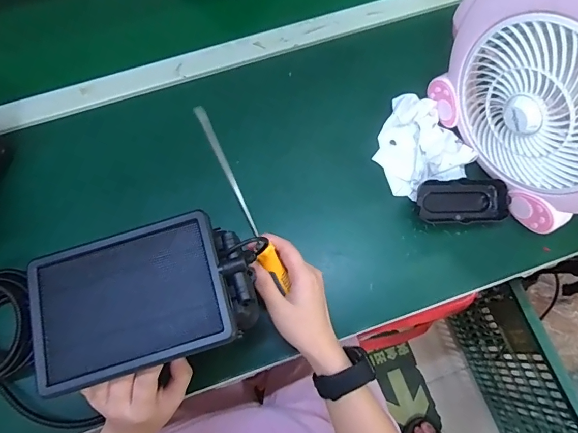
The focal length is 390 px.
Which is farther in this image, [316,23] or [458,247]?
[316,23]

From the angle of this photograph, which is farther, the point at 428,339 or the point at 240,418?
the point at 428,339

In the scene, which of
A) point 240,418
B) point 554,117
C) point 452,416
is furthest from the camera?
point 452,416

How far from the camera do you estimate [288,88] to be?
1.811ft

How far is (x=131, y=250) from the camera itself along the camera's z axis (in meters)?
0.350

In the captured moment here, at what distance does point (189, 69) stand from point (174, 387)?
1.374 ft

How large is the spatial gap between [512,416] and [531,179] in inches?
31.33

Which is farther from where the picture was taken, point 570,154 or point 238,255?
point 570,154

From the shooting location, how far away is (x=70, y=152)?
517 millimetres

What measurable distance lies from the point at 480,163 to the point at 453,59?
0.432ft

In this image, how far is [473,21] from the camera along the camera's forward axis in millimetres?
423

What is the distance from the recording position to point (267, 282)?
39.6 cm

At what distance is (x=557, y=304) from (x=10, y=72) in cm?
147.2

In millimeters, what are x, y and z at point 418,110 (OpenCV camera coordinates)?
(170, -140, 519)

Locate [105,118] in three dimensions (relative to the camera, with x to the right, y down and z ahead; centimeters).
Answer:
(-25.1, -13.5, 53.9)

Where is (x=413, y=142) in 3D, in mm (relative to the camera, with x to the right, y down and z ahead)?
(163, -97, 517)

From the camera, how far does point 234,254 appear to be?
0.343 metres

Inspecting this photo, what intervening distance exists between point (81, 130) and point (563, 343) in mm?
1257

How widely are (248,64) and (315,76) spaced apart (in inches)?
3.81

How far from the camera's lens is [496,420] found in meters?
1.018

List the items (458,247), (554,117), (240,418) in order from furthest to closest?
(240,418) > (458,247) > (554,117)

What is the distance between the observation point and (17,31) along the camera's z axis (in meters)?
0.735

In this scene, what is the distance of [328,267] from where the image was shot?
485 mm
